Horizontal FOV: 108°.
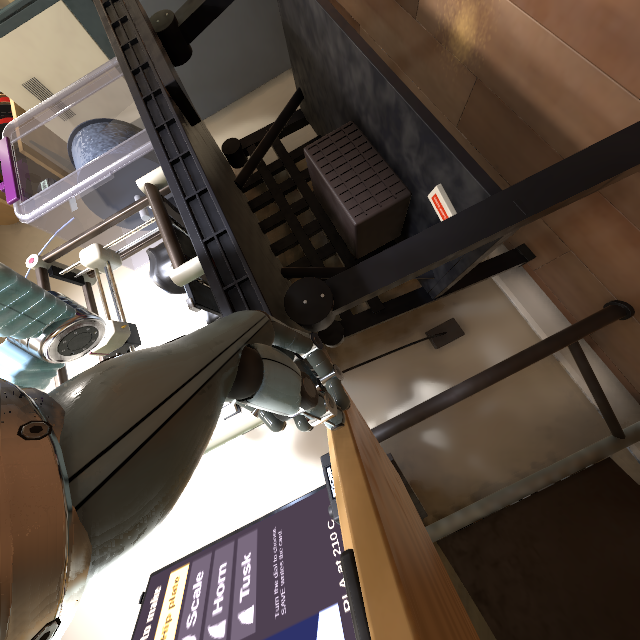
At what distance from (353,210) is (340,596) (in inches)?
34.15

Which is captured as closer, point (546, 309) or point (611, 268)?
point (611, 268)

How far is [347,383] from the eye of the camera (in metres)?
0.843

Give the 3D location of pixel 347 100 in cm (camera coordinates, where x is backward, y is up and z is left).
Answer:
(-61.3, 58.7, -7.4)

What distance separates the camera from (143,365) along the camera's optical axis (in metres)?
0.062

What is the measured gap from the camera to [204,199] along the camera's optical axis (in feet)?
1.241

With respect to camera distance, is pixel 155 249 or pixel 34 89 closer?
pixel 155 249

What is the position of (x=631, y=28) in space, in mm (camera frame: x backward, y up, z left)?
(-394, 501, -535)

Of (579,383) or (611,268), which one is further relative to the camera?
(579,383)

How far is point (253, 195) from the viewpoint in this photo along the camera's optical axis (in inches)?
42.55

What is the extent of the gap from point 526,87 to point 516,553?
1.175 metres

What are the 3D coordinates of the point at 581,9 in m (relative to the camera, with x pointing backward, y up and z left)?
(-0.431, 0.584, -0.491)

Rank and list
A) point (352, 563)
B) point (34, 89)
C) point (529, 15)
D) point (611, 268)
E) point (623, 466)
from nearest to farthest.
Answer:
point (352, 563) → point (529, 15) → point (611, 268) → point (623, 466) → point (34, 89)

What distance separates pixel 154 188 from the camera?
43.7cm

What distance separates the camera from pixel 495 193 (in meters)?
0.368

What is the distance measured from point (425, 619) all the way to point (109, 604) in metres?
1.373

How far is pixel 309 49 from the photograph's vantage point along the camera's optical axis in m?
0.662

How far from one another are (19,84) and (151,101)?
109.5 cm

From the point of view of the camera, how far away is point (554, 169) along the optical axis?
335 mm

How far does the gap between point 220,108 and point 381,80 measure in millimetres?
1153

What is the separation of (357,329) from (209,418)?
0.680m

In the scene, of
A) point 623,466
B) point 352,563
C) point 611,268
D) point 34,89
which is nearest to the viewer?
point 352,563

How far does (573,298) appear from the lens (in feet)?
2.331
